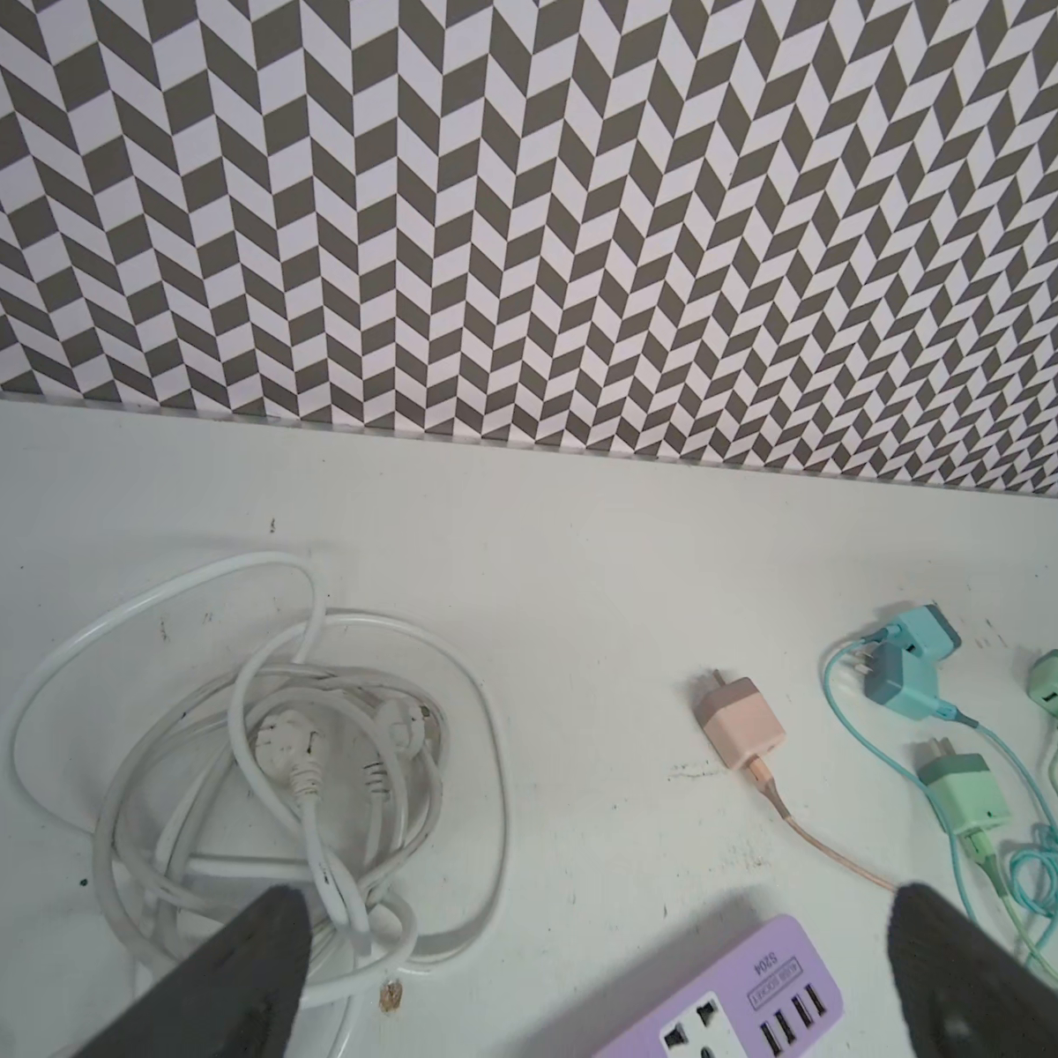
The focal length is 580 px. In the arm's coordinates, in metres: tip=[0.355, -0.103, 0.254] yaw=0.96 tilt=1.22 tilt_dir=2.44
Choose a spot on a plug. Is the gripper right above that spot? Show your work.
Plug: at (734, 714)
Spot straight below the gripper: below the image
Offset right in the image ≈ 0.156 m
Offset up in the image ≈ 0.180 m
Image right, in the arm's axes = (cos(yaw), sin(yaw)) = (cos(0.96), sin(0.96)) = (0.574, 0.819)
Image up, in the arm's axes = (-sin(yaw), cos(yaw)) = (-0.819, 0.574)
Move = offset right × image right + offset up × image up = 0.156 × (0.574, 0.819) + 0.180 × (-0.819, 0.574) = (-0.058, 0.231) m
New position = tip + move = (0.355, -0.103) + (-0.058, 0.231) = (0.297, 0.128) m
Distance to move = √((-0.058)² + 0.231²) = 0.238 m
Lined up (within 0.02 m)? 0.238 ≥ 0.02, so no
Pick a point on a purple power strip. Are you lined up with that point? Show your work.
Purple power strip: at (763, 1001)
Spot straight below the gripper: below the image
Offset right in the image ≈ 0.142 m
Offset up in the image ≈ 0.030 m
Image right, in the arm's axes = (cos(yaw), sin(yaw)) = (cos(0.96), sin(0.96)) = (0.574, 0.819)
Image up, in the arm's axes = (-sin(yaw), cos(yaw)) = (-0.819, 0.574)
Move = offset right × image right + offset up × image up = 0.142 × (0.574, 0.819) + 0.030 × (-0.819, 0.574) = (0.057, 0.134) m
New position = tip + move = (0.355, -0.103) + (0.057, 0.134) = (0.412, 0.031) m
Distance to move = √(0.057² + 0.134²) = 0.146 m
Lined up (within 0.02 m)? 0.146 ≥ 0.02, so no
